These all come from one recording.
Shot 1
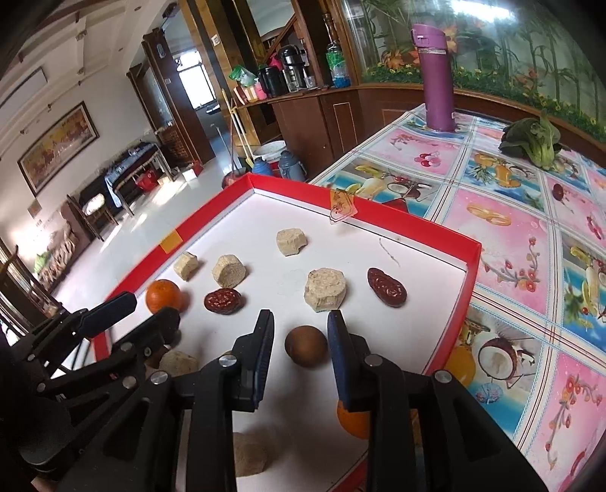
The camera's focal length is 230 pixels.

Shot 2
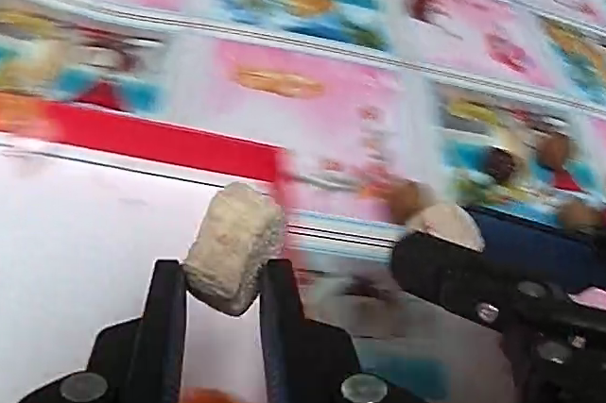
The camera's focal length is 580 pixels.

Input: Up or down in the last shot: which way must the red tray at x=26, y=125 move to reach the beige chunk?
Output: Down
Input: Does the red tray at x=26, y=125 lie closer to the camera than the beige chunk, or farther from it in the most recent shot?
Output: Farther
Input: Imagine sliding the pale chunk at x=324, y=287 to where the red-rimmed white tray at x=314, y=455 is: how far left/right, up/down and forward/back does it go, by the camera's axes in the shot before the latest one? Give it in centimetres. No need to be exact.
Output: 1 cm left / 8 cm down / 5 cm back
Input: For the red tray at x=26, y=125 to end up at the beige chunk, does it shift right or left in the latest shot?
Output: Right
